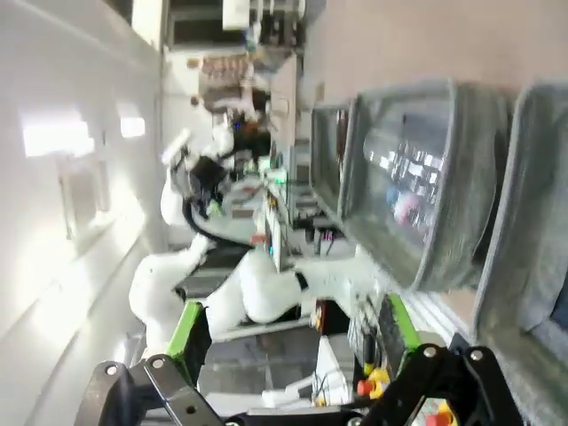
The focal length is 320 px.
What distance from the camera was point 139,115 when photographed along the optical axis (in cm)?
410.3

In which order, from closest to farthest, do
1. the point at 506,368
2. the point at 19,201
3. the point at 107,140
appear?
1. the point at 506,368
2. the point at 19,201
3. the point at 107,140

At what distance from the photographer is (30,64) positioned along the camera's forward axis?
158.6 centimetres

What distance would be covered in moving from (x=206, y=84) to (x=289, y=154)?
295.6cm

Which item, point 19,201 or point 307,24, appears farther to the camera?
point 307,24

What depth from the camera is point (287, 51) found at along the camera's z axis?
4.184 m

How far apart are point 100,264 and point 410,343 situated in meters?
3.505

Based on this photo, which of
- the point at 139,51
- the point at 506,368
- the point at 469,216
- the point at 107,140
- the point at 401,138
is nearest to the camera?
the point at 506,368

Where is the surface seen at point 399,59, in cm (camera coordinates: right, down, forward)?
(19.9, -27.5, 48.4)

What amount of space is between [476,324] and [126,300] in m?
4.133

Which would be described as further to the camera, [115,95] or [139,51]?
[139,51]

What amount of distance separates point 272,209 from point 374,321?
1.636 metres

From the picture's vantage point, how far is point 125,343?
3.423 m

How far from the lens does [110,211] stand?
324.5 centimetres

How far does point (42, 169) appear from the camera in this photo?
194.4 centimetres

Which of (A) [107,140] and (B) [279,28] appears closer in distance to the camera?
(A) [107,140]

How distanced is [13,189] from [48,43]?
46.06 inches

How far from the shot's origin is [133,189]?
3988 mm

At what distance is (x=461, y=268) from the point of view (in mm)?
287

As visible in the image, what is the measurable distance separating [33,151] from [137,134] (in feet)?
7.715

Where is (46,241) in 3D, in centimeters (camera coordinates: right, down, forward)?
(-184.9, 17.5, 201.6)

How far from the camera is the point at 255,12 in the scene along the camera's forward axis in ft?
13.206

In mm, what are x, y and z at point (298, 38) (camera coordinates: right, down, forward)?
(214, -2736, 4344)
